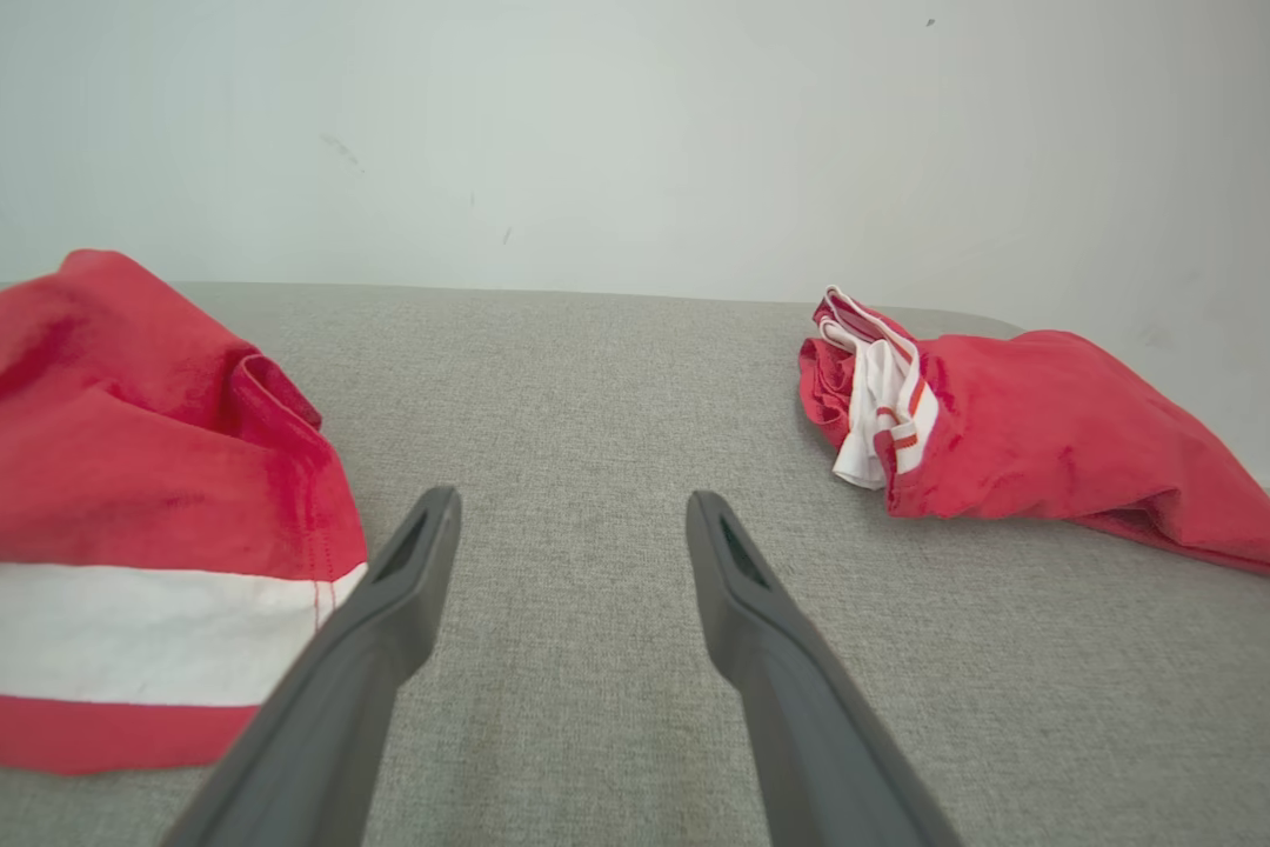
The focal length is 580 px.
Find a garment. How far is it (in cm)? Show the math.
Position in the image: (97, 548)
Opposite edges: (97, 252), (97, 769)
Size in the image = 769 - 252 = 517 px
Real size ≈ 15.5 cm
Depth = focal length * real size / size in the image = 580 * 15.5 / 517 = 17.4 cm
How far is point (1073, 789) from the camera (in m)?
0.156
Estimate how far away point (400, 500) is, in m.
0.229
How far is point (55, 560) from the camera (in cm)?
15.8
